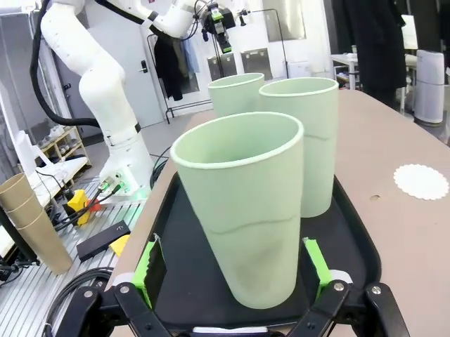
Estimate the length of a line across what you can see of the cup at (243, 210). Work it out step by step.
Actual span ≈ 7.0 cm
Opposite edges: (194, 210), (299, 210)
Span in pixels = 299 - 194 = 105 px
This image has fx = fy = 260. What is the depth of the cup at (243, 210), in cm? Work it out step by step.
Distance = focal length · actual span / span in pixels = 260 · 7.0 / 105 = 17.3 cm
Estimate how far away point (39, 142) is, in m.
2.378
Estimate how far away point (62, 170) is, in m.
0.910
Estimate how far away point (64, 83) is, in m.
3.946
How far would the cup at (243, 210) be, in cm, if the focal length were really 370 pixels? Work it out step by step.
Distance = focal length · actual span / span in pixels = 370 · 7.0 / 105 = 24.7 cm
